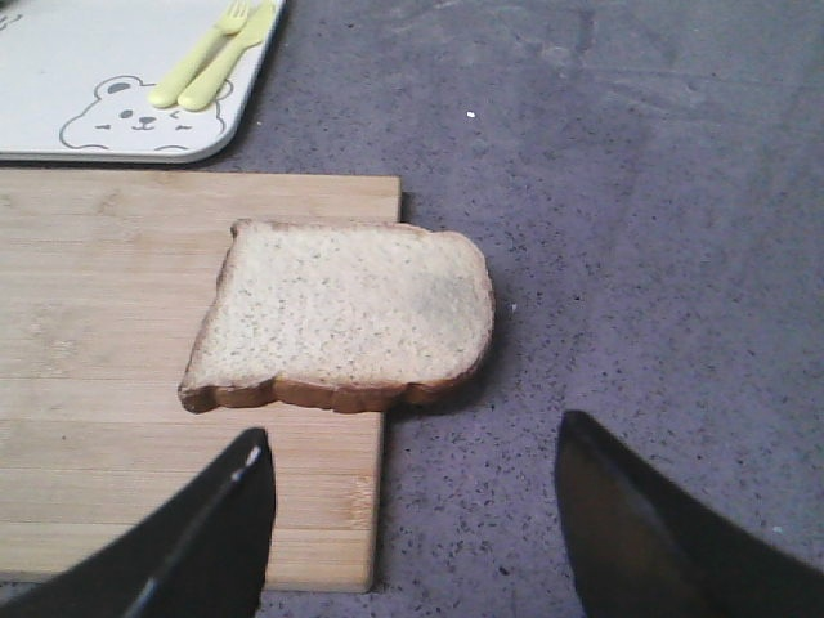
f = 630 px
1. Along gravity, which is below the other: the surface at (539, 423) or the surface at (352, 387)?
the surface at (539, 423)
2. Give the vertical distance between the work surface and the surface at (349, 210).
0.6 inches
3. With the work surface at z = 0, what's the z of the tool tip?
6.2 inches
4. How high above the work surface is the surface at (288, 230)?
1.3 inches
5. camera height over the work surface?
10.5 inches
